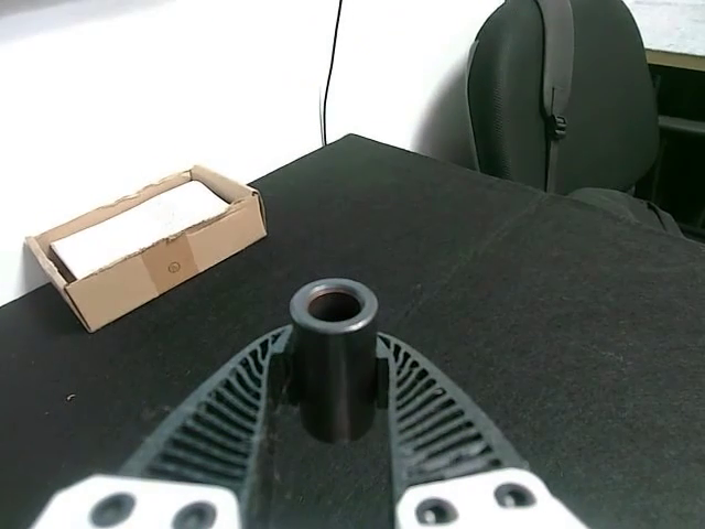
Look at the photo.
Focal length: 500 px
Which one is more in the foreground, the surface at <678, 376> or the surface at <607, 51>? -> the surface at <678, 376>
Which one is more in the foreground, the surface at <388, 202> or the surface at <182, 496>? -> the surface at <182, 496>
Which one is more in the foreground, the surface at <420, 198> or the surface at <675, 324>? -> the surface at <675, 324>
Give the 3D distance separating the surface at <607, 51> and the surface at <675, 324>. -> ~53.5 centimetres
